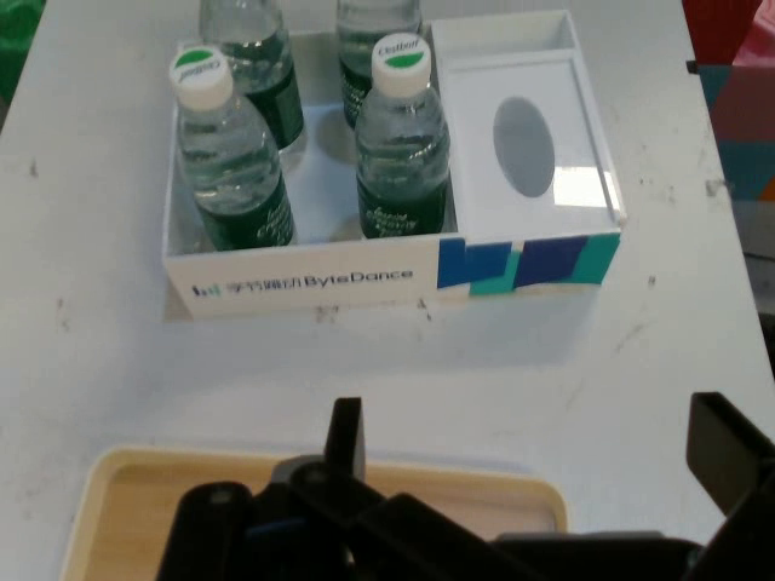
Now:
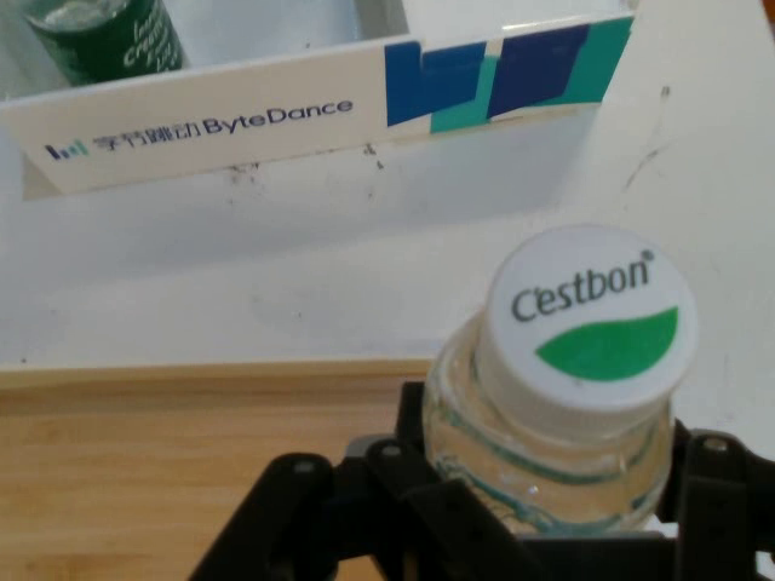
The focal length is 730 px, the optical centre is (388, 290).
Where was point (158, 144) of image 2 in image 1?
[270, 290]
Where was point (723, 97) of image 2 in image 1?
[697, 288]
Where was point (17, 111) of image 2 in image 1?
[181, 264]
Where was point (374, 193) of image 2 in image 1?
[423, 337]
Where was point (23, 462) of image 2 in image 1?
[144, 519]
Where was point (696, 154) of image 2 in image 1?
[673, 331]
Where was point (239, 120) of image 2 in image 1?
[330, 278]
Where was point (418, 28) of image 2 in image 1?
[464, 230]
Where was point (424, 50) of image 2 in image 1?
[467, 244]
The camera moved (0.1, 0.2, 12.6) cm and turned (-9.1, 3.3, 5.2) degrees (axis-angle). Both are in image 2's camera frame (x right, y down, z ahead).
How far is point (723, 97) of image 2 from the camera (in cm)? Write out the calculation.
In image 1: (697, 288)
Lens distortion: small
Without the rotation = (697, 288) rotated by (9.1, -3.3, -5.2) degrees = (646, 146)
Shift in x = 646 - 723 = -77 px
Pixels from centre = 646 - 388 = 258 px
Depth = (focal length * move right - pixels from centre * move ahead) / shift = (730 * 0.1 - 258 * 12.6) / (-77) = (73 - 3250.8) / (-77) = -3177.8 / (-77) = 41.3 cm
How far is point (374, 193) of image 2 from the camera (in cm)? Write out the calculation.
In image 1: (423, 337)
Lens distortion: small
Without the rotation = (423, 337) rotated by (9.1, -3.3, -5.2) degrees = (380, 219)
Shift in y = 219 - 193 = 26 px
Pixels from centre = 219 - 290 = -71 px
Depth = (focal length * move down - pixels from centre * move ahead) / shift = (730 * 0.2 - (-71) * 12.6) / 26 = (146 - (-894.6)) / 26 = 1040.6 / 26 = 40.0 cm
